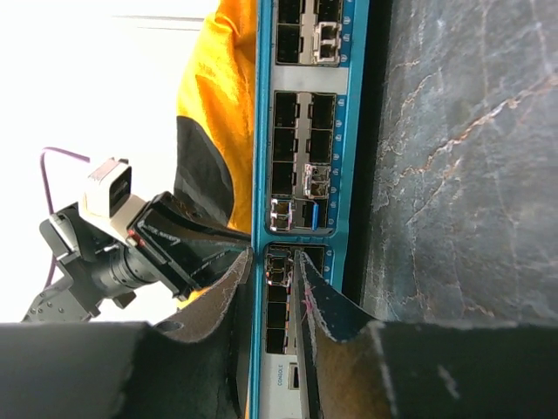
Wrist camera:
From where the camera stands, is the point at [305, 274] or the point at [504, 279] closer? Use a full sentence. Of the point at [305, 274] and the point at [504, 279], the one in front from the camera's view is the point at [504, 279].
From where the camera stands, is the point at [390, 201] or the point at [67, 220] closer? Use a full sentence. Of the point at [390, 201] and the point at [67, 220], the one in front from the camera's view is the point at [390, 201].
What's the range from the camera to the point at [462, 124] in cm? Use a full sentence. The range from the camera to the point at [462, 124] is 8.4 centimetres.
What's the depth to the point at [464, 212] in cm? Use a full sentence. The camera's distance to the point at [464, 212] comes out to 8.2 centimetres.
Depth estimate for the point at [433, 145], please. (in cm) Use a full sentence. Looking through the camera, the point at [433, 145] is about 9.9 centimetres away.
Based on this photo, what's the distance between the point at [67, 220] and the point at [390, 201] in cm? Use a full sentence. Between the point at [67, 220] and the point at [390, 201], the distance is 34.9 centimetres.
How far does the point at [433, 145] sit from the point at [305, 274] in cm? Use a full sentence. Going straight from the point at [305, 274] to the point at [433, 145] covers 5.5 centimetres.
